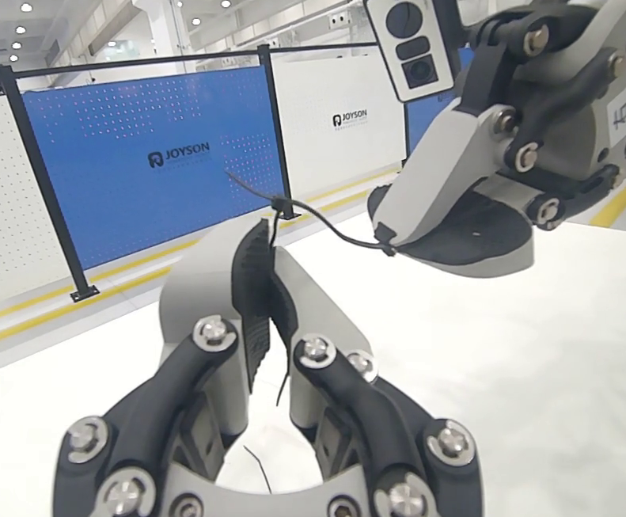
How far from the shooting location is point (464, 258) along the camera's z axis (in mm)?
121

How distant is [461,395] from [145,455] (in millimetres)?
291

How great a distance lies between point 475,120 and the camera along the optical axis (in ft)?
0.391

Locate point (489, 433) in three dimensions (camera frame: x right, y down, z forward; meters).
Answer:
(0.118, 0.118, 0.271)

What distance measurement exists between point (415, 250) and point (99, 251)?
2154mm

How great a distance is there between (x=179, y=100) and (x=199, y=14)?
14.779 ft

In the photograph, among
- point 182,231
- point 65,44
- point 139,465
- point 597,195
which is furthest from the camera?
point 65,44

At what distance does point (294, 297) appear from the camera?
110mm

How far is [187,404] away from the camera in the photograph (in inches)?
2.98

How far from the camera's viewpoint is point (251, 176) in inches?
95.43

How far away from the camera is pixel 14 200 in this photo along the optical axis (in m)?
1.561

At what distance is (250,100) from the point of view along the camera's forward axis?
2.239 metres

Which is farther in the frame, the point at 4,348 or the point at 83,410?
the point at 4,348

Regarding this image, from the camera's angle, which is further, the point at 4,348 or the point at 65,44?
the point at 65,44

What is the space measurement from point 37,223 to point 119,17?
16.592ft

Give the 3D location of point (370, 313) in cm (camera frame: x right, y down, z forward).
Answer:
(6.1, 5.9, 42.0)

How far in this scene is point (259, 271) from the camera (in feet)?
0.392

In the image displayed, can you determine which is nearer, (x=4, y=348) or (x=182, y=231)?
(x=4, y=348)

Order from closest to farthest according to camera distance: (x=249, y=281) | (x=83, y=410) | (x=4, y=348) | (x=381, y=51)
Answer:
(x=249, y=281) < (x=381, y=51) < (x=83, y=410) < (x=4, y=348)

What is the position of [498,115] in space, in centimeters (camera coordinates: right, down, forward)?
(5.5, -4.3, 11.8)

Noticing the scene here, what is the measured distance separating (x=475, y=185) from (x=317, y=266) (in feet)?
1.338

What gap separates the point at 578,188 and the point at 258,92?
2.380 metres

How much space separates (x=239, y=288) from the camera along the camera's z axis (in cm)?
10.8
